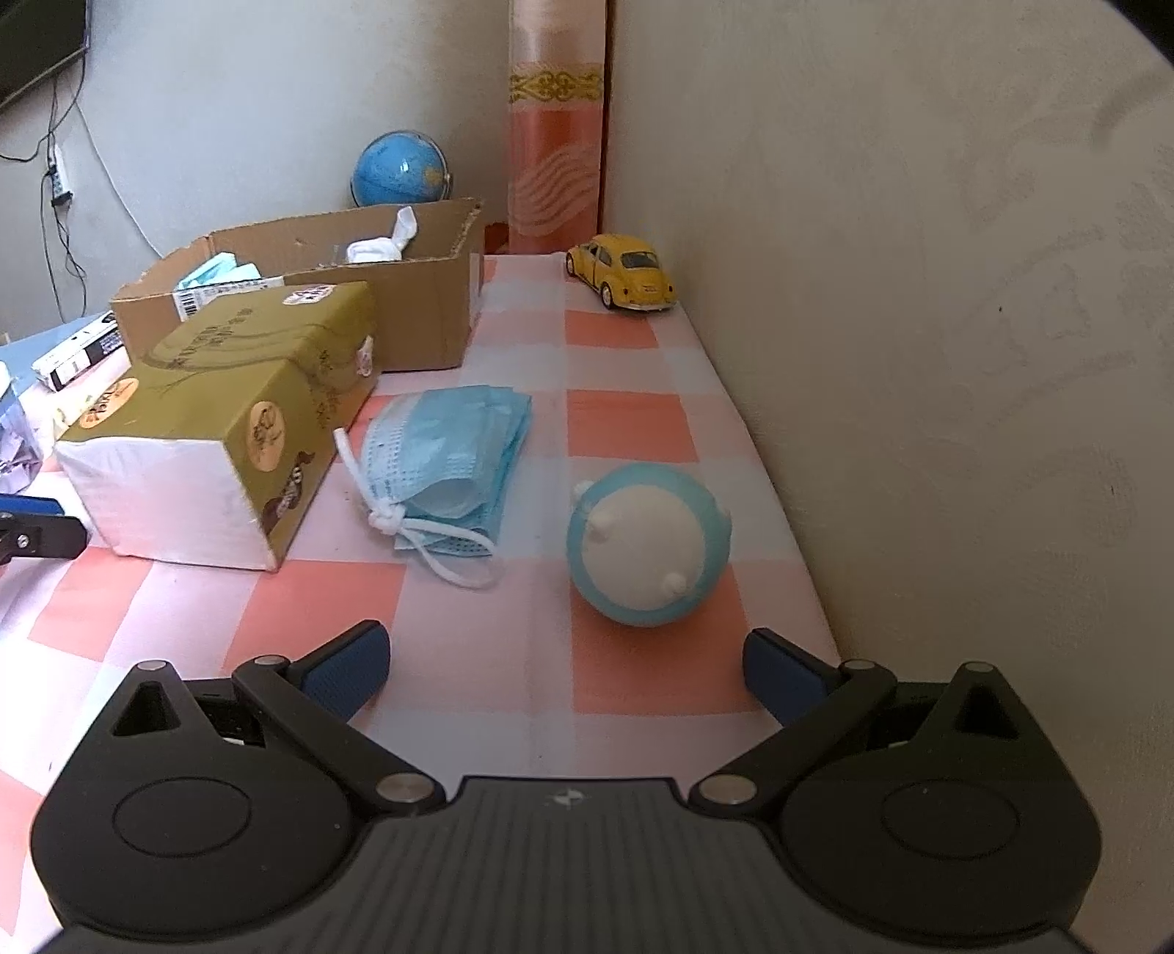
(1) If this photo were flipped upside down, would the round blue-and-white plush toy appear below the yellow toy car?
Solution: no
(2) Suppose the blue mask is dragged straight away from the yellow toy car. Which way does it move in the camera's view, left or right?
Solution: left
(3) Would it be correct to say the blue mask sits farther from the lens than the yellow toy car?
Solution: no
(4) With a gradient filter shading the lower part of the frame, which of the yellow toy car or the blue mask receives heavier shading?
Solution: the blue mask
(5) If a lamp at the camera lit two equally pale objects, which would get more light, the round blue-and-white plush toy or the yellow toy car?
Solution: the round blue-and-white plush toy
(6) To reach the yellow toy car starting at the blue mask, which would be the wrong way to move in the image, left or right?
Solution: left
